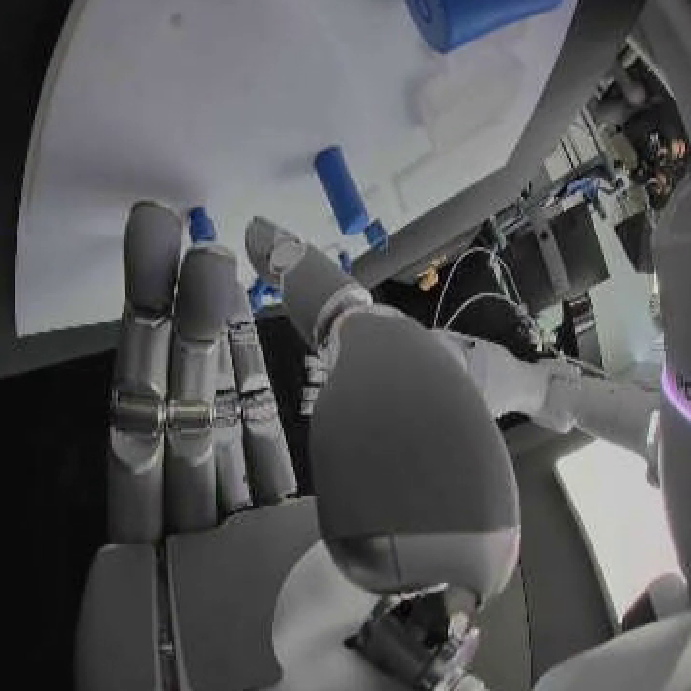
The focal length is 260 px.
From the camera's point of view, which is nearer: the surface at (193,126) or the surface at (469,128)? Answer in a sentence.
When the surface at (193,126) and the surface at (469,128) are compared by distance to the camera, the closer is the surface at (193,126).

Can you tell how far the surface at (249,166) is from the camera? Answer in a sentence.
Along the camera's viewing axis, the surface at (249,166) is 114 mm out.

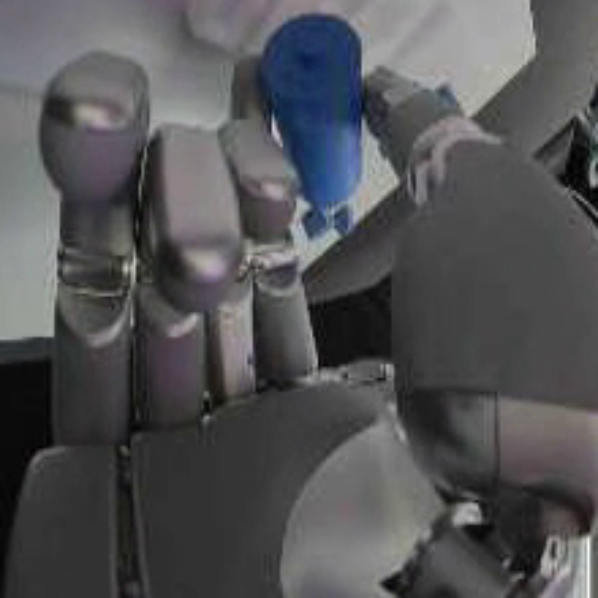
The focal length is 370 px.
From the camera's point of view, which is nearer: the surface at (9,153) or the surface at (77,25)? Answer in a sentence.
When the surface at (9,153) and the surface at (77,25) are compared by distance to the camera, the closer is the surface at (77,25).

Can you tell how far the surface at (485,25) is from the camera? Answer in a sentence.
Along the camera's viewing axis, the surface at (485,25) is 186 mm out.

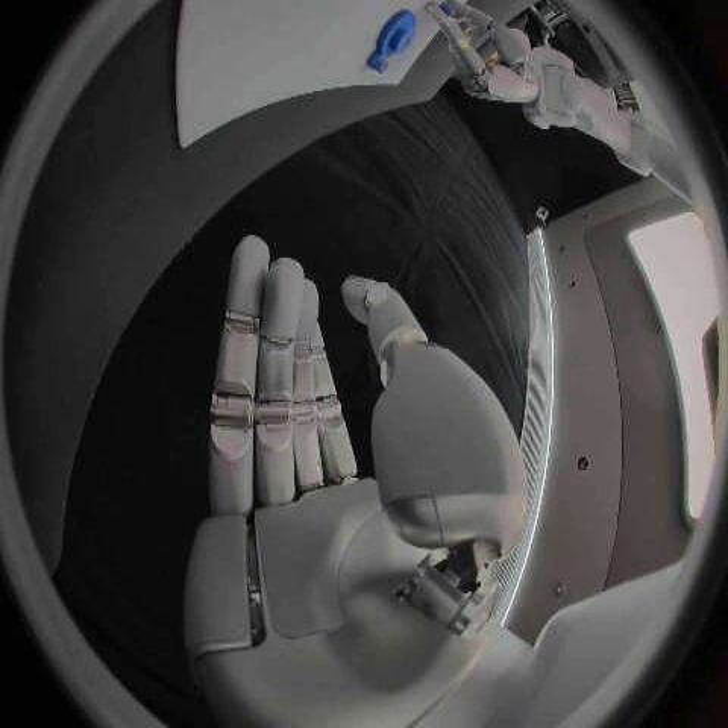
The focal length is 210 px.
From the camera's point of view, which is nearer: the surface at (443,226) or the surface at (484,261)? Answer in a sentence.
When the surface at (443,226) and the surface at (484,261) are compared by distance to the camera, the closer is the surface at (443,226).

Can you tell how far the surface at (510,316) is from the camera? Answer in a sentence.
Along the camera's viewing axis, the surface at (510,316) is 1498 mm out.

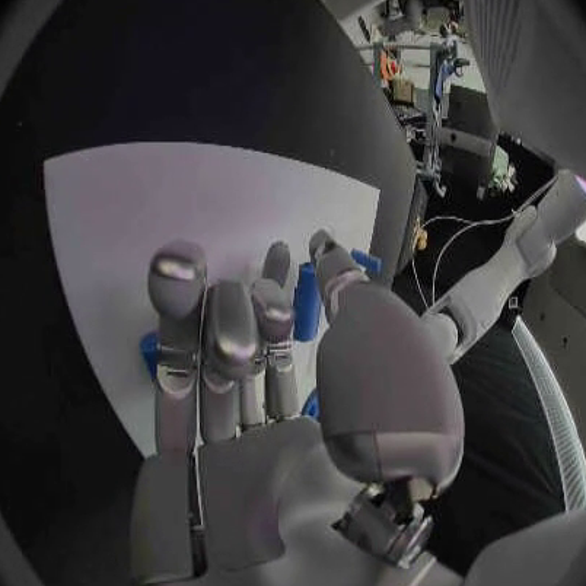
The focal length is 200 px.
From the camera's point of view, which is nearer: the surface at (398,137) or the surface at (427,134)? Answer in a sentence.
When the surface at (398,137) and the surface at (427,134) are compared by distance to the camera, the closer is the surface at (398,137).

Can you tell how far the surface at (379,187) is from the camera? Answer in a sentence.
Along the camera's viewing axis, the surface at (379,187) is 319 mm out.

